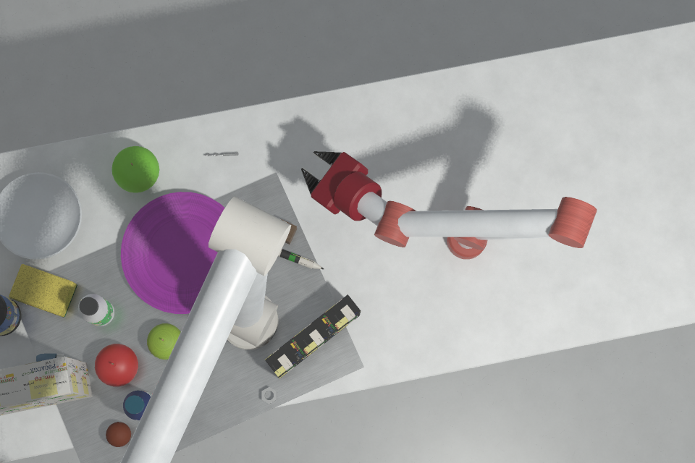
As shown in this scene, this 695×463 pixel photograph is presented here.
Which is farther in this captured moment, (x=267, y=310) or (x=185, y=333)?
(x=267, y=310)

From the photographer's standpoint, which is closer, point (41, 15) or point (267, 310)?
point (267, 310)

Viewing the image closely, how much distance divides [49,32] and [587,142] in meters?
1.432

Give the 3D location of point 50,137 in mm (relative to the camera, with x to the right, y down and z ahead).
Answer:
(-711, -226, 3011)

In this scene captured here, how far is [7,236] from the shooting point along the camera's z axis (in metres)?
2.210

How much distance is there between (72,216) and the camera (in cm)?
222.2

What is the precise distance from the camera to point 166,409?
163.3 cm

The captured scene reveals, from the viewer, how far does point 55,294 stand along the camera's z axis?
7.119 feet

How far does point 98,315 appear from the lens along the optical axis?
2112 millimetres

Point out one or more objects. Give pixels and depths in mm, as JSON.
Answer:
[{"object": "sponge", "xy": [43, 290], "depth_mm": 2171}, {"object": "nut", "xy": [263, 395], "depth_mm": 2174}]

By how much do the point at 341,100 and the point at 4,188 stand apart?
0.616m

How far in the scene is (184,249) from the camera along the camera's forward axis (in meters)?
2.222

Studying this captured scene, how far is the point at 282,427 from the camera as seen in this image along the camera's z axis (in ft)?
9.548

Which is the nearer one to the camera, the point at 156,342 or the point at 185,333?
the point at 185,333

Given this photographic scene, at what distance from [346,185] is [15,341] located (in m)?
0.664

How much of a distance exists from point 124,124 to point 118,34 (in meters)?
0.225

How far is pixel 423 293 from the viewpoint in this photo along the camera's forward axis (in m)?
2.222

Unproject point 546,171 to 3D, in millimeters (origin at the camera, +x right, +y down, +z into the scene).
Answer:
(359, -109, 2261)
